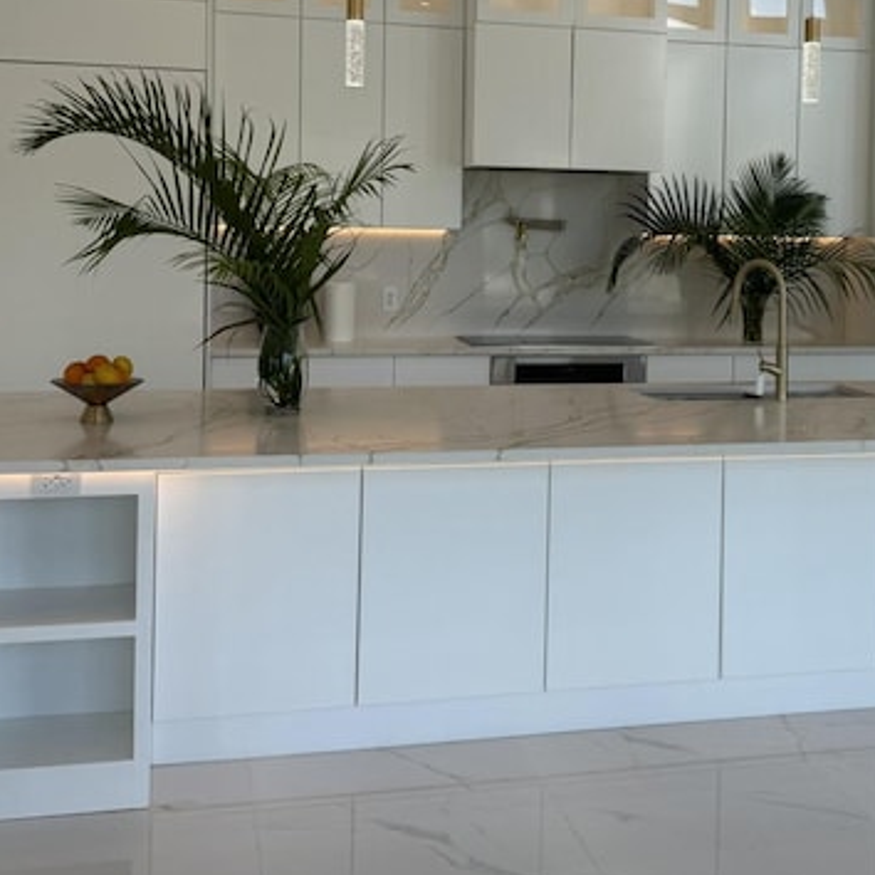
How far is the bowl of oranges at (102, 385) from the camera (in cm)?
363.9
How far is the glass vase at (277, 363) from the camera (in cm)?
398.6
